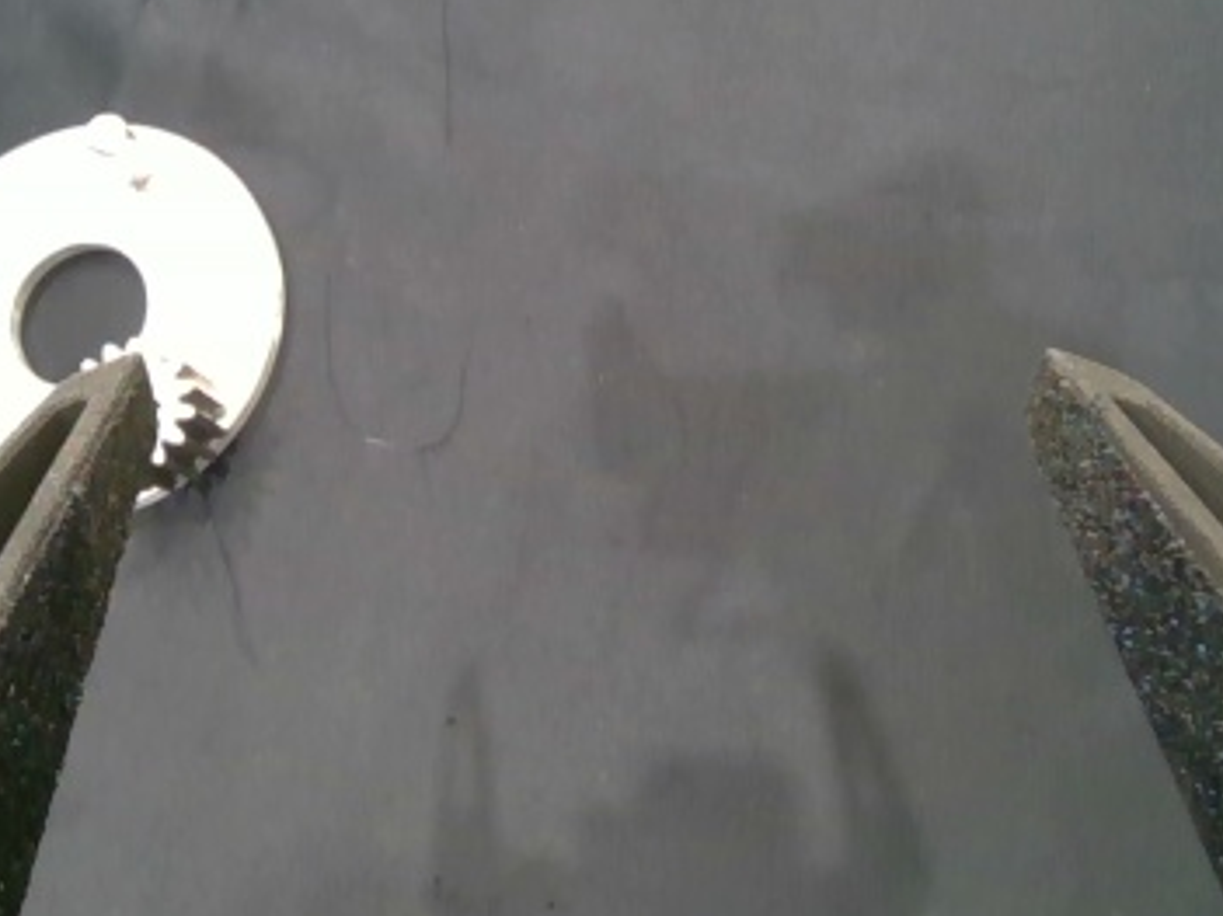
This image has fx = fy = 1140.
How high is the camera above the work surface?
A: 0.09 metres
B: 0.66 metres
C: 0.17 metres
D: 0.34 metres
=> D
